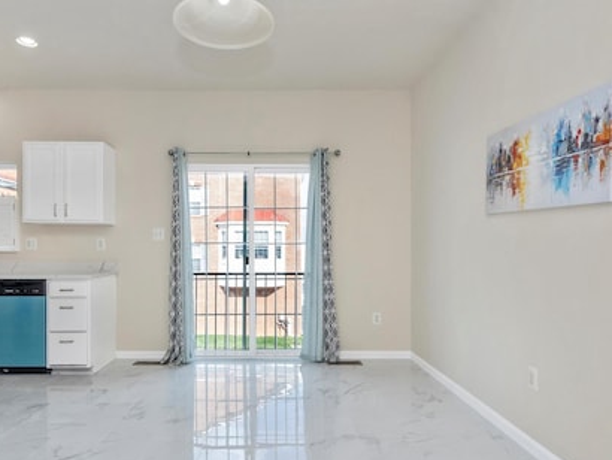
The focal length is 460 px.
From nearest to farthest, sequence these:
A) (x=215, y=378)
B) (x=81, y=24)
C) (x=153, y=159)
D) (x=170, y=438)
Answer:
(x=170, y=438) < (x=81, y=24) < (x=215, y=378) < (x=153, y=159)

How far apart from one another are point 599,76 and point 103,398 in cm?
366

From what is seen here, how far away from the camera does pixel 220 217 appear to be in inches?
191

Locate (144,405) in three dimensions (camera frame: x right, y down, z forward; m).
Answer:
(-1.21, 1.30, 3.17)

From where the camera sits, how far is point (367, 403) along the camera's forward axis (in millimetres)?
3396

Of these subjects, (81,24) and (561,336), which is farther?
(81,24)

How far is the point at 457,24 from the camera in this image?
144 inches

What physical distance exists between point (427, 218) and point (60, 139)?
12.4 feet

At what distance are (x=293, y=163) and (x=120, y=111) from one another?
1.89 meters

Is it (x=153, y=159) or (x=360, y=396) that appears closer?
(x=360, y=396)

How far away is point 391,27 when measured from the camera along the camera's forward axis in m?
3.64

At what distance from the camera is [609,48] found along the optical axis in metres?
2.23

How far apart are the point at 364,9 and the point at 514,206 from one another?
168 cm

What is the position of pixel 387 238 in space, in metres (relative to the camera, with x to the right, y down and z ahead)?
(0.83, 0.10, 4.93)

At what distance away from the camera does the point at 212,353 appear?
4.75 meters

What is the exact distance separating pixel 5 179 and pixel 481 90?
4.51 metres

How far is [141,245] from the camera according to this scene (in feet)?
15.1

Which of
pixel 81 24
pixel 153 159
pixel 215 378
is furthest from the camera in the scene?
pixel 153 159

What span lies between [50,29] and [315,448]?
3.50 metres

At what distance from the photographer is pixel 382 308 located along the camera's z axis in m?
4.88

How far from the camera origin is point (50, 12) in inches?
123

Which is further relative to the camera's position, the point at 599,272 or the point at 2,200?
the point at 2,200

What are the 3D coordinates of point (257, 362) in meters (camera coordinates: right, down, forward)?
(-0.51, 1.37, 4.58)
